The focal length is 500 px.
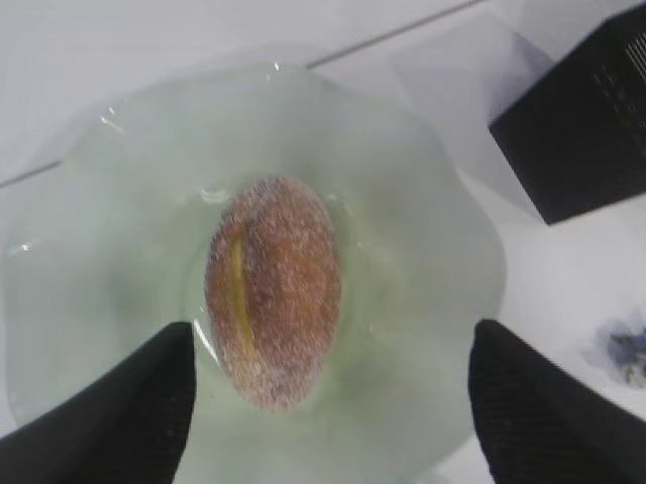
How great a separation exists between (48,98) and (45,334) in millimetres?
138

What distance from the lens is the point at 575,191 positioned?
25.6 cm

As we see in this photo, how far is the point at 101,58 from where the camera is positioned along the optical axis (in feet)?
0.95

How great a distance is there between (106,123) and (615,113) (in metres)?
0.23

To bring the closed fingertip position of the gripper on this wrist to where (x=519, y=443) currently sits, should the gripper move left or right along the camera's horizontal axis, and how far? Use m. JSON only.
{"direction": "right", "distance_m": 0.034}

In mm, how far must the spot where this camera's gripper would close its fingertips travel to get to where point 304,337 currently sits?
89

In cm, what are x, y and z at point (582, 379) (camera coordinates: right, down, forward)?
(14.3, 8.5, 27.6)

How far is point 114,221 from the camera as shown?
247 millimetres

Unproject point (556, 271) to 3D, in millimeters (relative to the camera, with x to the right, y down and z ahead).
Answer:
(133, 27, 287)

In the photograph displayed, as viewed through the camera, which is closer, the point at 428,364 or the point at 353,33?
the point at 428,364

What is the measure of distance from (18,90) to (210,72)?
0.348 feet

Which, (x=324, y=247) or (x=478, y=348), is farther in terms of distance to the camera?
(x=324, y=247)

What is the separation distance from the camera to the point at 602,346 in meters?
0.28

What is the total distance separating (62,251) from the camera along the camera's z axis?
0.23 m

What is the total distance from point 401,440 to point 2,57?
0.30 meters

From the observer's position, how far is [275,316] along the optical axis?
205 mm

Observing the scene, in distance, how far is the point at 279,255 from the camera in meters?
0.21

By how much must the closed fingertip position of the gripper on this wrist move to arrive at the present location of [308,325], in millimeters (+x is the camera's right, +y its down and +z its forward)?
(-9, 10, 87)

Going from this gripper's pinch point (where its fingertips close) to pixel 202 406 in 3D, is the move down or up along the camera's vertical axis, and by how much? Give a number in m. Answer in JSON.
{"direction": "down", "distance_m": 0.061}

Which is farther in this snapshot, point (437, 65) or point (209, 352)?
point (437, 65)

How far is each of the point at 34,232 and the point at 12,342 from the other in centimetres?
4.7

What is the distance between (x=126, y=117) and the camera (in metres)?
0.24

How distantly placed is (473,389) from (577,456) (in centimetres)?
4.3

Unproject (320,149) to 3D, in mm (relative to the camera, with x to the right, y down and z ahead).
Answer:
(-2, -40, 261)

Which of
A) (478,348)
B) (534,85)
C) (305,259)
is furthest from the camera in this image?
(534,85)

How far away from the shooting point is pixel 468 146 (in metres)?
0.30

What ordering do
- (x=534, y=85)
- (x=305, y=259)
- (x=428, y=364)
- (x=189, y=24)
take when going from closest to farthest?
(x=305, y=259)
(x=534, y=85)
(x=428, y=364)
(x=189, y=24)
